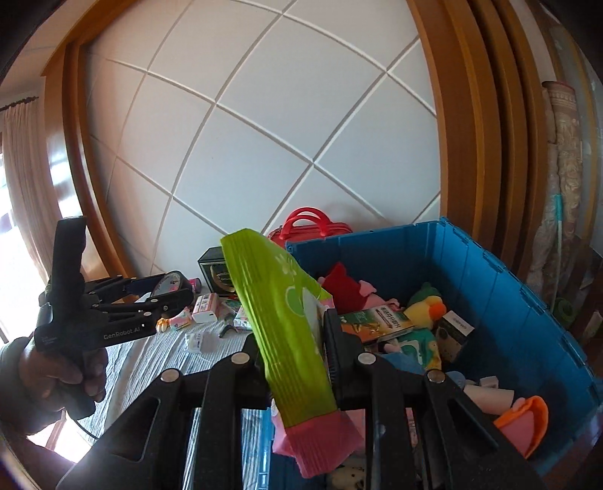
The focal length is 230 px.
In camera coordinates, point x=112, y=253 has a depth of 92.1 cm.
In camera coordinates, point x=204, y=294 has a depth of 96.1 cm.
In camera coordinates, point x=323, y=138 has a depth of 69.5 cm.
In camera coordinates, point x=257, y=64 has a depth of 58.0 cm.
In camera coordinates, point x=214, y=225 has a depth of 90.1 cm.
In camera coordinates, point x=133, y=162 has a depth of 78.9 cm.
